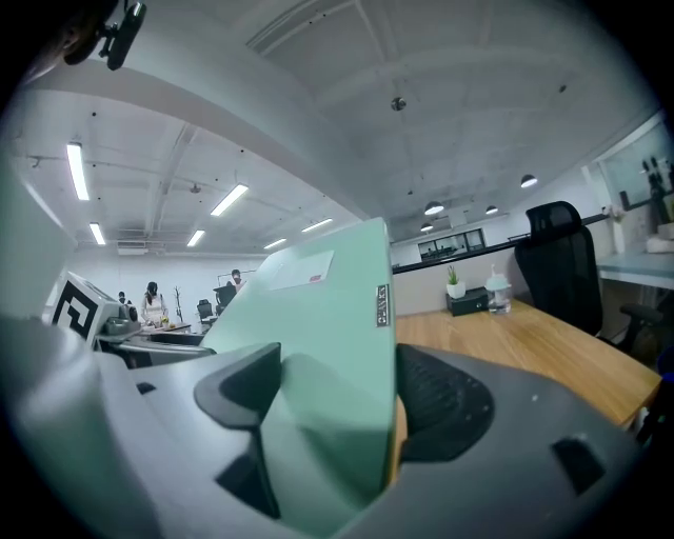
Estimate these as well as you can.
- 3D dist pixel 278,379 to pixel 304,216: 18.4 ft
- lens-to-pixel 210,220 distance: 13.0 ft
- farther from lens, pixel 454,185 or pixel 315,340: pixel 454,185
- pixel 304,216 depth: 17.4 ft
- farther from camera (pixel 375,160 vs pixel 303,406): pixel 375,160
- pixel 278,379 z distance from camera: 0.3 ft
